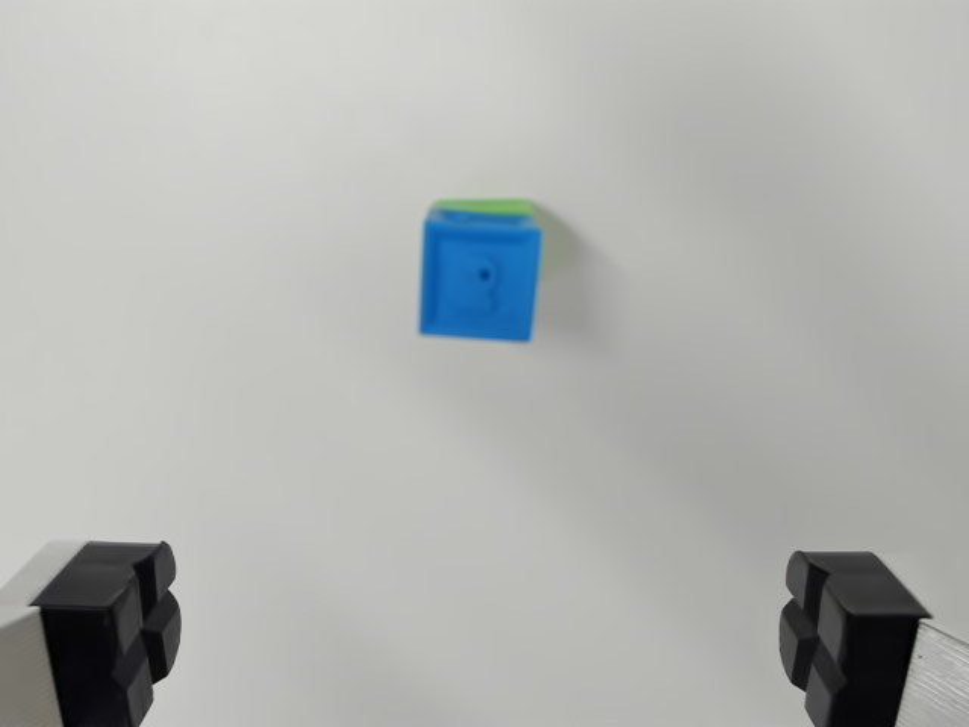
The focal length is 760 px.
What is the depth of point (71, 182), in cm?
44.1
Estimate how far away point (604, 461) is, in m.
0.494
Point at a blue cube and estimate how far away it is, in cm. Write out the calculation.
Pixel: (482, 243)
Edges: (424, 264), (537, 271)
Size in the image = √((537 - 424)² + (271 - 264)²) = 113 px
Physical size ≈ 5.2 cm
Distance from the camera = focal length × physical size / size in the image = 760 × 5.2 / 113 = 35.0 cm
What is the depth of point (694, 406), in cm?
48.4
